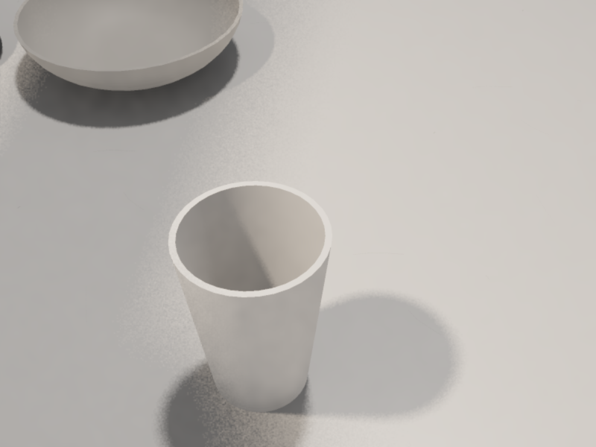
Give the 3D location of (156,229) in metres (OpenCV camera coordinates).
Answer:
(-0.090, 0.004, 0.477)

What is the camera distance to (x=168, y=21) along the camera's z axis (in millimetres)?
655

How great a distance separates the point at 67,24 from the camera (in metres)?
0.633

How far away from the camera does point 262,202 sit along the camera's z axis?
356 mm

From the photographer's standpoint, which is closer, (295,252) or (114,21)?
(295,252)

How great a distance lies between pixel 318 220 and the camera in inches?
13.30

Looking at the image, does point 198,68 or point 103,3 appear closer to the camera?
point 198,68

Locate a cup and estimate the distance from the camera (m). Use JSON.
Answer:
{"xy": [253, 258], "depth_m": 0.378}

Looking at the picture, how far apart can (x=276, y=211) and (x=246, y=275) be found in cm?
4.4

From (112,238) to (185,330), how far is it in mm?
91

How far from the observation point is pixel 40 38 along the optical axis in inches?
23.80

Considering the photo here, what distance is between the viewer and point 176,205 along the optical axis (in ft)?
1.619

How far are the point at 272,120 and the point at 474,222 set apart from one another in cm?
17.3

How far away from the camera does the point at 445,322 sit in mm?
421

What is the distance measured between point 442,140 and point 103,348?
28.0 cm

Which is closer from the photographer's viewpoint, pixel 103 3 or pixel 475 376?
pixel 475 376

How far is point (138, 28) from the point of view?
25.64 inches

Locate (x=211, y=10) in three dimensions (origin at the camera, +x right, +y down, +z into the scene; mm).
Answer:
(-74, -182, 640)
